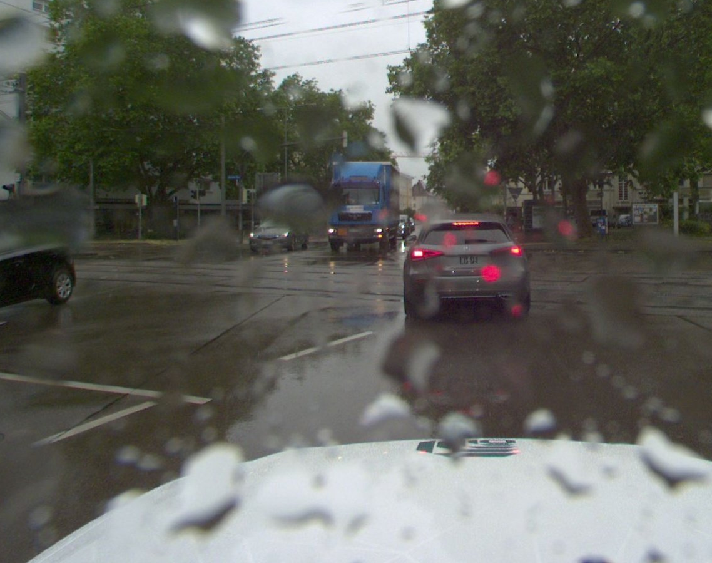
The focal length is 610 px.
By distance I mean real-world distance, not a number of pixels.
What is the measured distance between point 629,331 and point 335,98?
72429 millimetres

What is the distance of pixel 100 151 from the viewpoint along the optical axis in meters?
48.6

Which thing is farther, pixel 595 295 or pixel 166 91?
pixel 166 91

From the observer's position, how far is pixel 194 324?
898cm

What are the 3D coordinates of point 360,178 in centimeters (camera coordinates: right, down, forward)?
(33, -457, 2730)

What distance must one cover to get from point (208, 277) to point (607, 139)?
3263 cm

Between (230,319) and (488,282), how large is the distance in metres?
3.76

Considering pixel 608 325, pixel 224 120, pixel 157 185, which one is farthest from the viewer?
pixel 157 185

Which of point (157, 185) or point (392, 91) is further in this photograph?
point (157, 185)

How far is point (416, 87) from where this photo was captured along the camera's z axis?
30.8m

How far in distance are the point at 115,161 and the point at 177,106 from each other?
6.16 metres

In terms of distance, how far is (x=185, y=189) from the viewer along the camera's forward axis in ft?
234

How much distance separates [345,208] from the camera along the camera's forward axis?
25126mm

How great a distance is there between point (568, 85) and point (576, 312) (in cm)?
2252

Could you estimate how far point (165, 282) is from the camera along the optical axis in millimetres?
14349

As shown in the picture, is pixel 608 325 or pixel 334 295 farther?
pixel 334 295

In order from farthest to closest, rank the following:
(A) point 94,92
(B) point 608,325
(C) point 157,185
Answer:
(C) point 157,185 → (A) point 94,92 → (B) point 608,325

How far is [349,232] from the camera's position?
25.1 meters

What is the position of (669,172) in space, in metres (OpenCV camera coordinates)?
(20.36, -6.80, 36.07)

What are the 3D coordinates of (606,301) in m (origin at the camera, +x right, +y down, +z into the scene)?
(4.00, 0.34, 9.22)

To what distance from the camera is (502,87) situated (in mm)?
27058

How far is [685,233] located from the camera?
105ft

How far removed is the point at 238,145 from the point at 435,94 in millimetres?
23477
